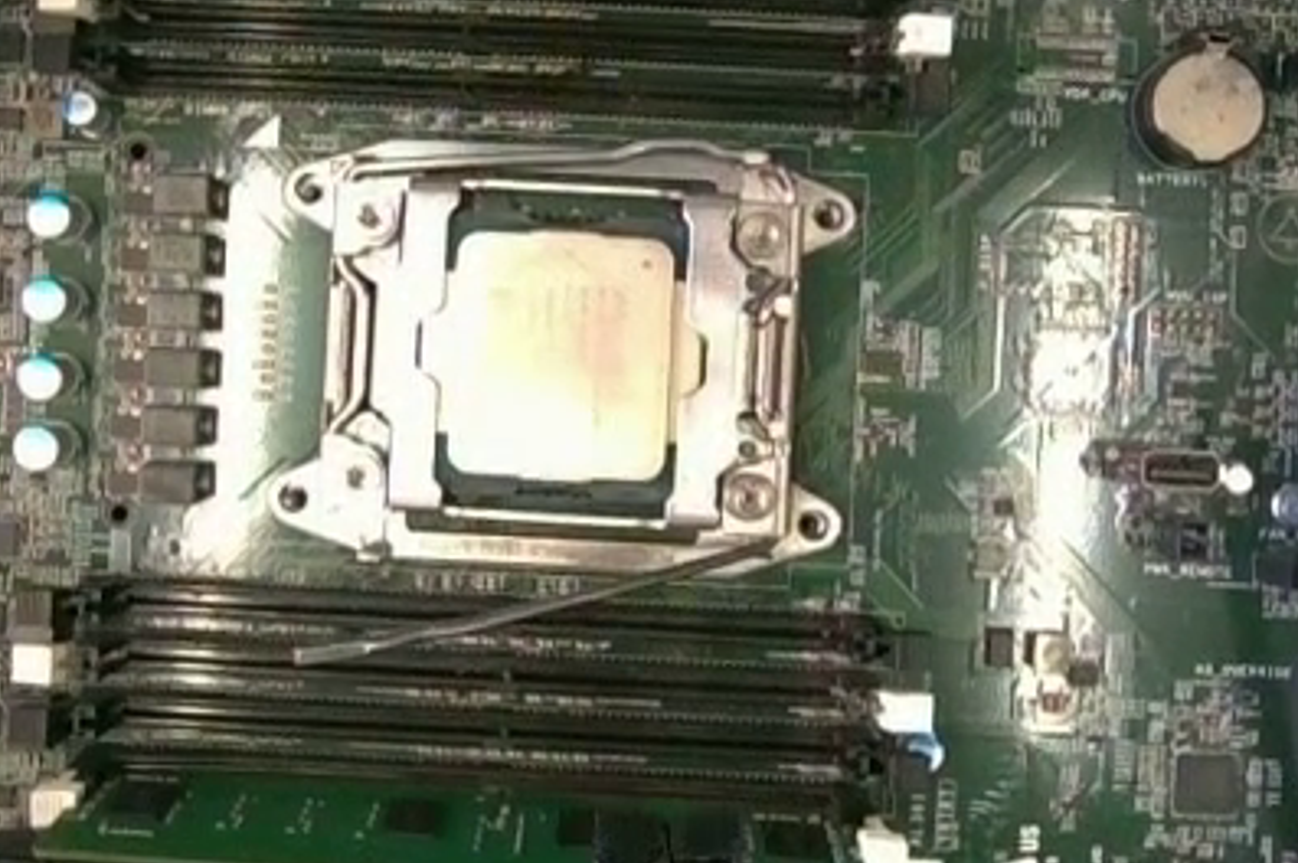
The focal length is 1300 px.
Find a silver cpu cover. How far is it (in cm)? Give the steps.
Position in the image: (560, 374)
Edges: (331, 343), (795, 363)
Size in pixels = sqrt((795 - 331)^2 + (363 - 343)^2) = 464 px
Actual size: about 8.2 cm
Depth = focal length * actual size / size in pixels = 1300 * 8.2 / 464 = 23.0 cm
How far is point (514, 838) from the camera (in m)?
0.215
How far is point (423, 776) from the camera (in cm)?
23.2
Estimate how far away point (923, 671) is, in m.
0.217
